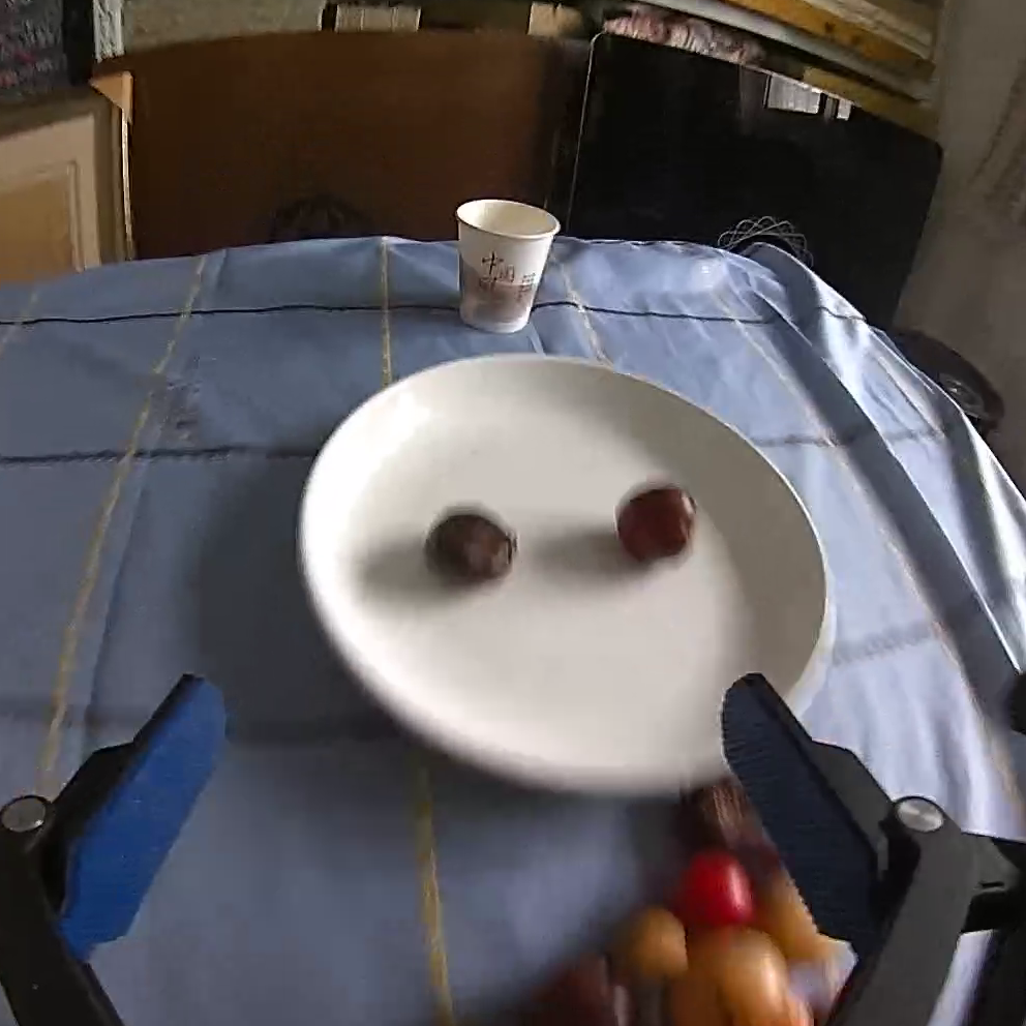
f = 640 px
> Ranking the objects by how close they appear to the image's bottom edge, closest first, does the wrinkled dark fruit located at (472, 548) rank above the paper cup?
yes
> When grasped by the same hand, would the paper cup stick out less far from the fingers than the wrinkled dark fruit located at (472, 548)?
no
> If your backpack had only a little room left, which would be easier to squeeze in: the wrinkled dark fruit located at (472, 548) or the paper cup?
the wrinkled dark fruit
